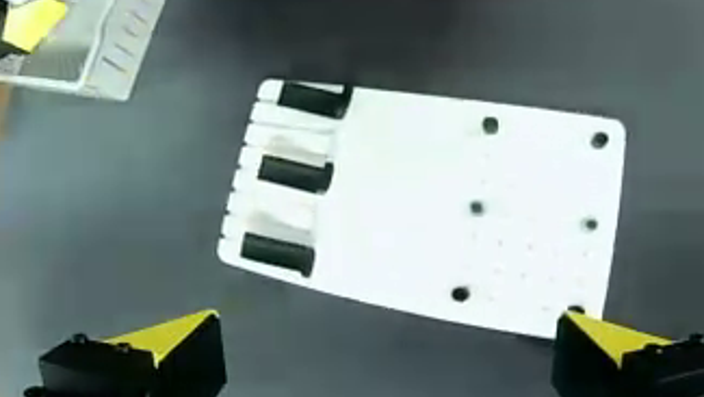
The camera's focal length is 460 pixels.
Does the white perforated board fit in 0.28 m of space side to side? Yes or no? yes
